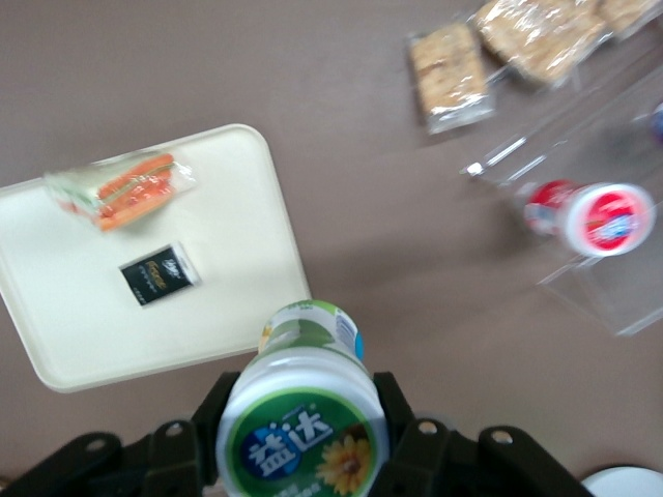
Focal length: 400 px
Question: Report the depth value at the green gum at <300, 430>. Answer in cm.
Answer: 11.8 centimeters, roughly.

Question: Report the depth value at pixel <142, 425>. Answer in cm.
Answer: 54.5 centimeters, roughly.

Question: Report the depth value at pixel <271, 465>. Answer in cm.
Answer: 11.9 centimeters, roughly.

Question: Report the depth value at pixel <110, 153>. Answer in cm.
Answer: 46.9 centimeters, roughly.

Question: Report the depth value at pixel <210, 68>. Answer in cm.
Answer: 44.4 centimeters, roughly.

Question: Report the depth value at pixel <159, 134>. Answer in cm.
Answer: 46.2 centimeters, roughly.

